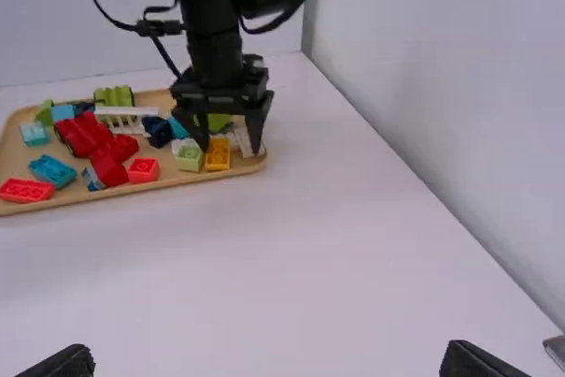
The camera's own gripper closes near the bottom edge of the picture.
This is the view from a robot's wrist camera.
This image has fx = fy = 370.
Robot, is the wooden tray seen at column 205, row 179 under 20 centimeters from your finger tips?
Answer: nope
